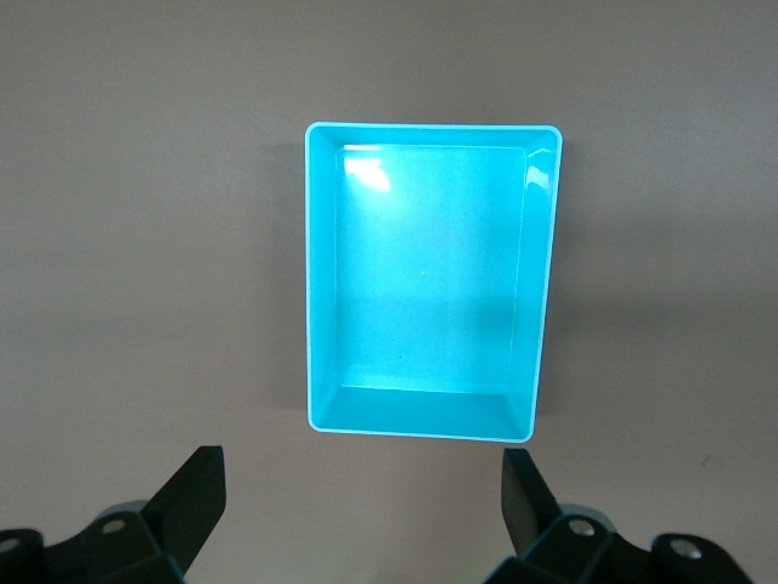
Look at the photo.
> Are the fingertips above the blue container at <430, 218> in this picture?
No.
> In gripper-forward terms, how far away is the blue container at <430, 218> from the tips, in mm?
I'd say 403 millimeters.
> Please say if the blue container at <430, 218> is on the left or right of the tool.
Right, as far as I can tell.
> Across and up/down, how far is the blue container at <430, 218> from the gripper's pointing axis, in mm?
The gripper should go 54 millimeters to the right and 120 millimeters up.
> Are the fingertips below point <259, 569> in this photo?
No.
